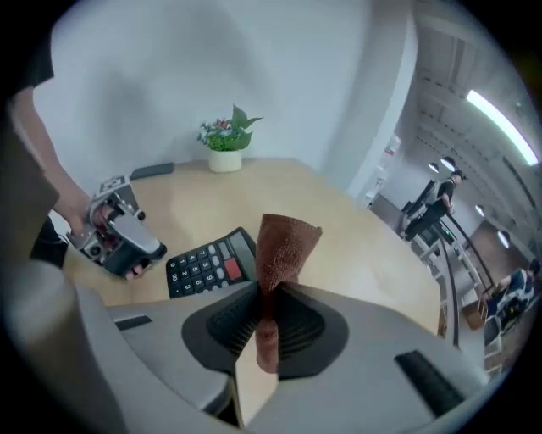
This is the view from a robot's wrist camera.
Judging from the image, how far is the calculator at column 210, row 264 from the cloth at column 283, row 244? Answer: In the real scene, the calculator at column 210, row 264 and the cloth at column 283, row 244 are separated by 13.6 cm, point to point.
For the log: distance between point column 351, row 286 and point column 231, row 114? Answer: The 3D distance between point column 351, row 286 and point column 231, row 114 comes to 66.6 cm.
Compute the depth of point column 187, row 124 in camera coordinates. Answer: From where the picture was taken, point column 187, row 124 is about 35.8 cm away.
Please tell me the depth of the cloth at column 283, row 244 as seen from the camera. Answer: From where the picture was taken, the cloth at column 283, row 244 is about 9.2 cm away.
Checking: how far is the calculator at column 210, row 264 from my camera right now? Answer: The range from the camera to the calculator at column 210, row 264 is 17.1 cm.
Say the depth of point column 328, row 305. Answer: The range from the camera to point column 328, row 305 is 6.3 cm.
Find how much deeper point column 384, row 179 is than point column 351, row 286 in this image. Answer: Relative to point column 351, row 286, point column 384, row 179 is further back by 113.3 cm.
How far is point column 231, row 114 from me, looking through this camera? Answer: The photo places point column 231, row 114 at a depth of 42.0 cm.
